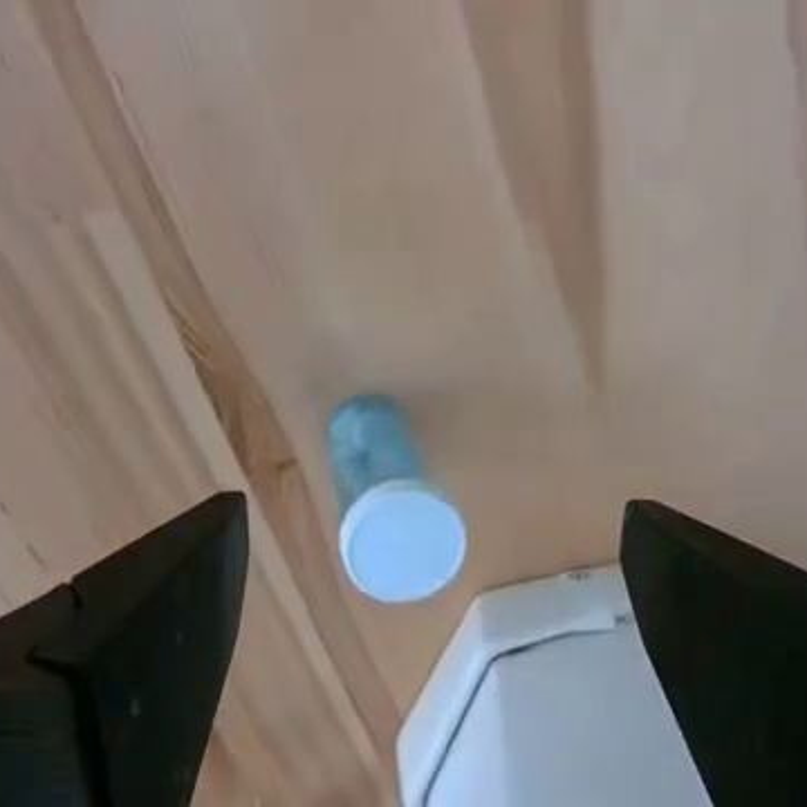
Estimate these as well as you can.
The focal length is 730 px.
sideways offset the white pot at (x=554, y=696) vs gripper
right by 40 millimetres
Could you work out how far sideways the hand has to go to line up with the lone pill bottle at (x=386, y=498)?
left by 9 millimetres
Gripper-frame vertical error to the white pot at (x=554, y=696)?
down by 93 millimetres
What distance along the pointing axis separates the jaws from the lone pill bottle at (x=386, y=498)?
~43 millimetres
